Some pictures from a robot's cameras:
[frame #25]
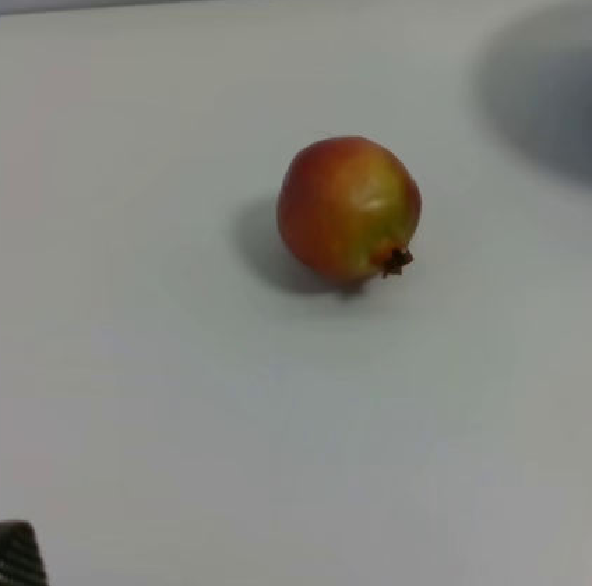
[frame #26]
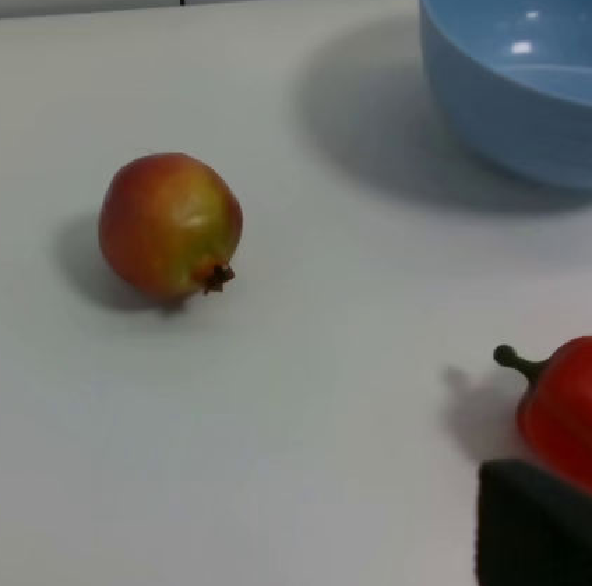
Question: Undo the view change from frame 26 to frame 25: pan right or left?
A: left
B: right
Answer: B

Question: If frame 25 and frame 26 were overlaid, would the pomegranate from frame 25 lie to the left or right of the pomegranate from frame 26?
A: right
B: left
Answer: A

